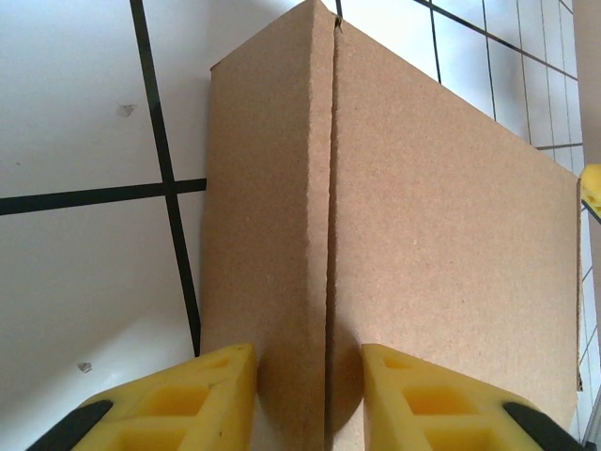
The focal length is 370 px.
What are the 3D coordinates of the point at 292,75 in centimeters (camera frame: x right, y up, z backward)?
(-0.2, 3.8, -9.2)

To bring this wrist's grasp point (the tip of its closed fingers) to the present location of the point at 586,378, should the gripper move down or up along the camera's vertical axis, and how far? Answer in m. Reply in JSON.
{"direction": "down", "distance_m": 0.190}

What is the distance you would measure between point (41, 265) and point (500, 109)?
35.9 cm

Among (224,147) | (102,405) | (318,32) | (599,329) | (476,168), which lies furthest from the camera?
(599,329)

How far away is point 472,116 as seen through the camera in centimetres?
14.5

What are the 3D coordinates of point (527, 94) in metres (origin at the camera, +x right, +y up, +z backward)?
(0.239, 0.139, -0.384)

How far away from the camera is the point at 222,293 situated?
0.109 m

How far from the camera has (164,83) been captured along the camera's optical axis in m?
0.116

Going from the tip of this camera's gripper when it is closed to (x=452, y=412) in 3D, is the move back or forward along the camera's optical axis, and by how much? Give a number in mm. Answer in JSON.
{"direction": "back", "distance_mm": 23}

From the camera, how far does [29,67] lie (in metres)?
0.092

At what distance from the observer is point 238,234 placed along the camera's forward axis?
0.104 metres

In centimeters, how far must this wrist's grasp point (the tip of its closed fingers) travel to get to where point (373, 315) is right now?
2.1

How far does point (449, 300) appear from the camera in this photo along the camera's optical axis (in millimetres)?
127

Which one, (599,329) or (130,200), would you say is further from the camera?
(599,329)

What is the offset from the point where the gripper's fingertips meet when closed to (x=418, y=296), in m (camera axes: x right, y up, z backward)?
(0.035, 0.013, -0.019)

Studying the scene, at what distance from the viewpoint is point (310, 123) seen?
0.086 meters

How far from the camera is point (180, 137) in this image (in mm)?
119

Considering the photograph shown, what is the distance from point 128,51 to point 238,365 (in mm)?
94

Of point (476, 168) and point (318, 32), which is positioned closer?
point (318, 32)

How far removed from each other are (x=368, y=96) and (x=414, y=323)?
6.7 centimetres

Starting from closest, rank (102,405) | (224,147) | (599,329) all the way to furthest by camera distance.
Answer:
(102,405)
(224,147)
(599,329)

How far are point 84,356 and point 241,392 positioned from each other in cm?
5.1

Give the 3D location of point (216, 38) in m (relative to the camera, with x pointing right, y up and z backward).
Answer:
(-0.029, 0.066, -0.129)

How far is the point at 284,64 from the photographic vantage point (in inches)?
3.72

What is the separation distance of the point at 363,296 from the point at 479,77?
0.276m

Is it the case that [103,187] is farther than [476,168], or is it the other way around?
[476,168]

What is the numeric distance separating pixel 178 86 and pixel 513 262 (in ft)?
0.531
